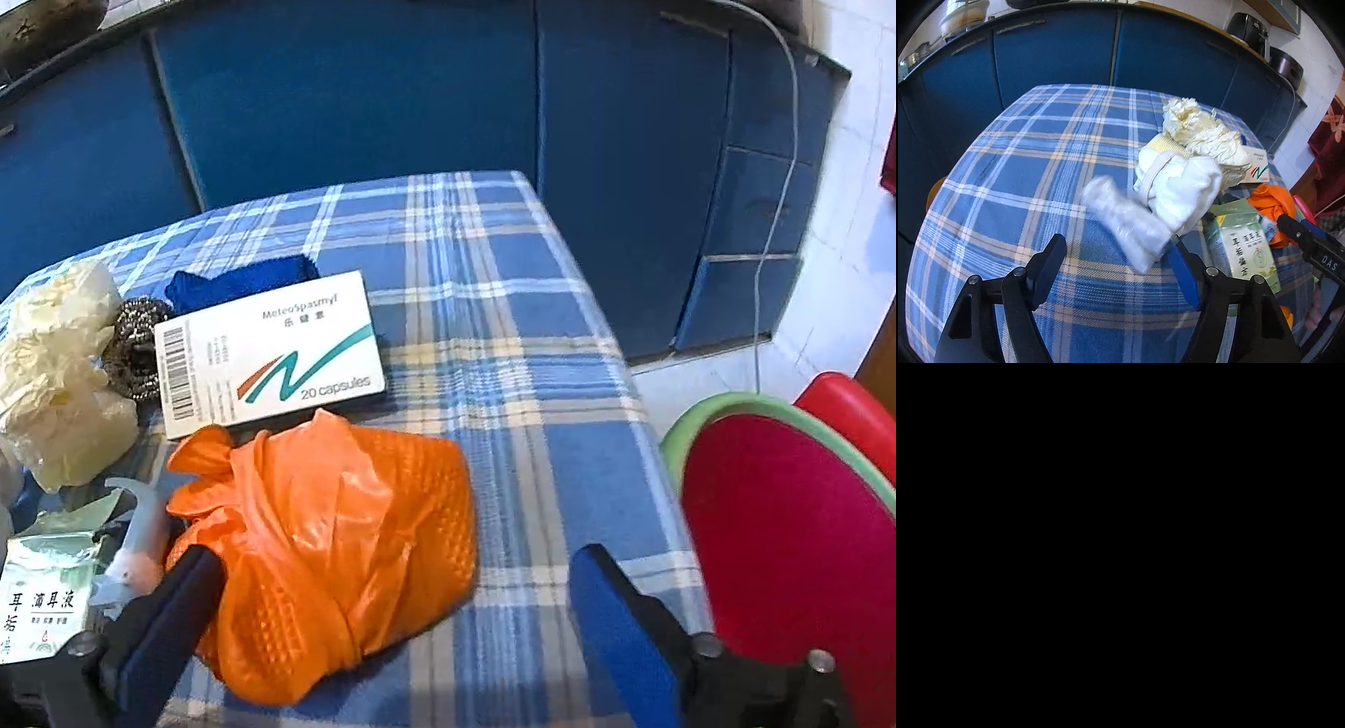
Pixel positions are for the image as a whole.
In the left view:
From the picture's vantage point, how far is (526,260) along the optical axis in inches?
10.08

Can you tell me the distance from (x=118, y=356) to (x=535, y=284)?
0.206 m

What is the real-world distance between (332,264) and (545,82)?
1.550 ft

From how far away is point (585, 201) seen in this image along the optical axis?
2.232 feet

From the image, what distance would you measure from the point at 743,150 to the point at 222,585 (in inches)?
38.20

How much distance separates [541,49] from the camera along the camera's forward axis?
1.653 ft

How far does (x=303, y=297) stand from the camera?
171 millimetres

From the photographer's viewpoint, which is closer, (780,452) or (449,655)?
(449,655)

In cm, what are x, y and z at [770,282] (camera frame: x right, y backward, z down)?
(79.8, -91.3, -22.5)

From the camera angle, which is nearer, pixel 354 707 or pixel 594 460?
pixel 354 707

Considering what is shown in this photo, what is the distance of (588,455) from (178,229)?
38.5cm

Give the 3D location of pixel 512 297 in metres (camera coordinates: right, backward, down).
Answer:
(0.033, -0.229, -0.034)

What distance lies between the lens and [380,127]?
0.527 meters

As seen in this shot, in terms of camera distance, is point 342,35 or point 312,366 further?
point 342,35

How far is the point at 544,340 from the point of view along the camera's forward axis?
0.204m

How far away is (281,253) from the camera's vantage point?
0.287 metres

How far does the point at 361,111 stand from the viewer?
0.505 meters
